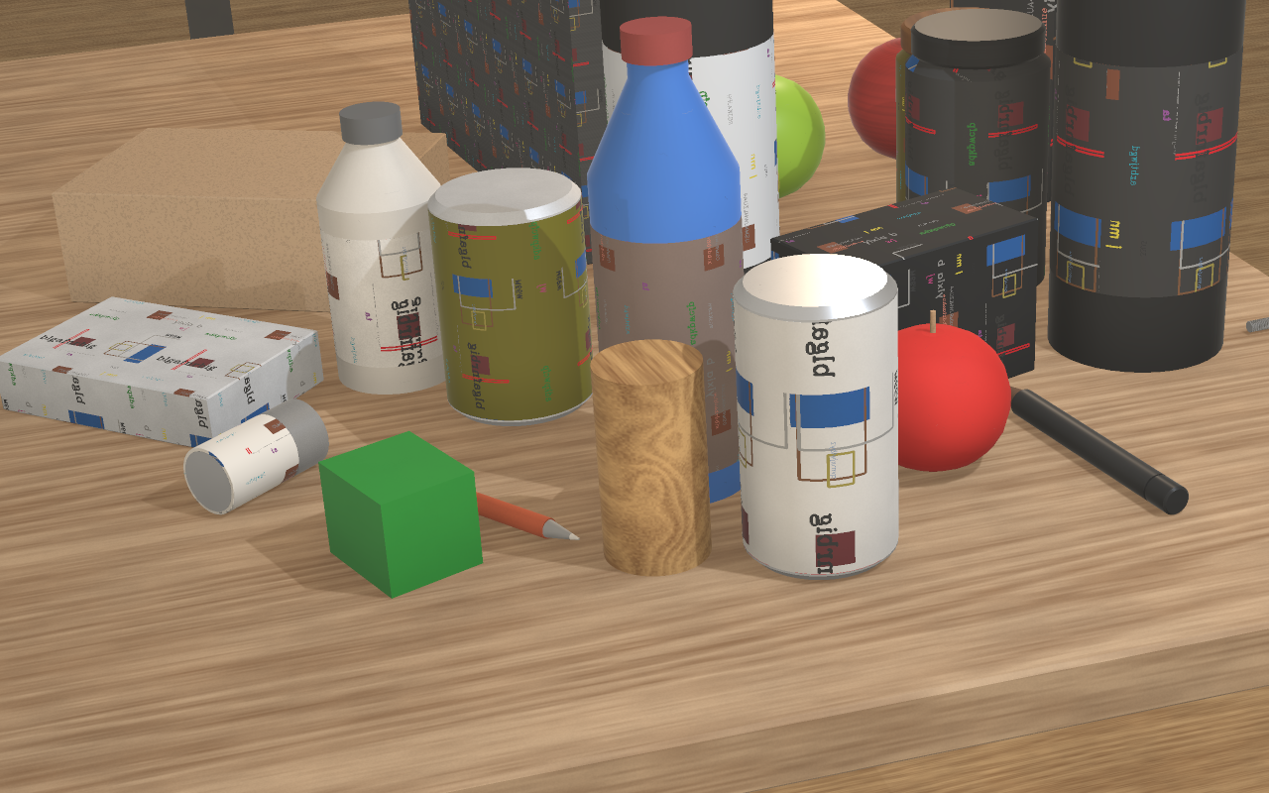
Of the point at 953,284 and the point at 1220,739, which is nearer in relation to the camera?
the point at 953,284

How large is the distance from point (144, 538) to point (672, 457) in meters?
0.25

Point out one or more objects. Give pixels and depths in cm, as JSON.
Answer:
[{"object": "box", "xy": [159, 371], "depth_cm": 102.2}, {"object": "cylinder", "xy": [651, 456], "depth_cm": 84.3}]

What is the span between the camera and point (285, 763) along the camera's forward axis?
75.6 centimetres

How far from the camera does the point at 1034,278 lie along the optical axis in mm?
1012

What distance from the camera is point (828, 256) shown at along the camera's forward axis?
2.801ft

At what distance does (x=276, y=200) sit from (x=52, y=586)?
1.038 ft

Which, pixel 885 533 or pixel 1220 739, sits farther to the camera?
pixel 1220 739

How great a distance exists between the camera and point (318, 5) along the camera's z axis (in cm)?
495.2

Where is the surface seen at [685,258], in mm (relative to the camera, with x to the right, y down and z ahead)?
(22, -58, 873)

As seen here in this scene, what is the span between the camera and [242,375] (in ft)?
3.32

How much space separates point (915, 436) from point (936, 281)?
10.2cm

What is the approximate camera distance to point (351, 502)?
0.87 meters

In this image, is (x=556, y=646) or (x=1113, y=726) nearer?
(x=556, y=646)

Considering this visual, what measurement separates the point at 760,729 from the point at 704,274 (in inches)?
8.29

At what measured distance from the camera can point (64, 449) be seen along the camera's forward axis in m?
1.01

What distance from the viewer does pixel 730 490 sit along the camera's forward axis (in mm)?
927

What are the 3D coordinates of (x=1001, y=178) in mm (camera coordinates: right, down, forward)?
(191, -113, 1079)
